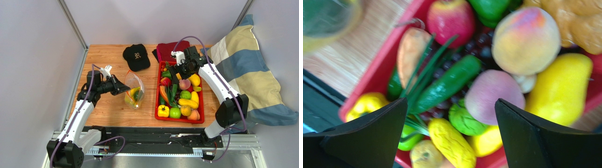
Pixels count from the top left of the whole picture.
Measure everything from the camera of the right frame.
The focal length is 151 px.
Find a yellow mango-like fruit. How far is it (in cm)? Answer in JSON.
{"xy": [561, 89], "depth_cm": 19.2}
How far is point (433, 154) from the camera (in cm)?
26.7
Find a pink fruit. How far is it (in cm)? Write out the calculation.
Location: (492, 96)
Endpoints: (468, 111), (517, 82)
Size in the image = √((517 - 468)² + (111 - 82)²) = 57 px
Actual size ≈ 7.3 cm
Depth = focal length × actual size / size in the image = 151 × 7.3 / 57 = 19.3 cm
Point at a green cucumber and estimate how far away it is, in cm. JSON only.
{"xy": [448, 84], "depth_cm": 20.8}
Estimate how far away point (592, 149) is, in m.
0.049
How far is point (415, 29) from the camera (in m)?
0.225
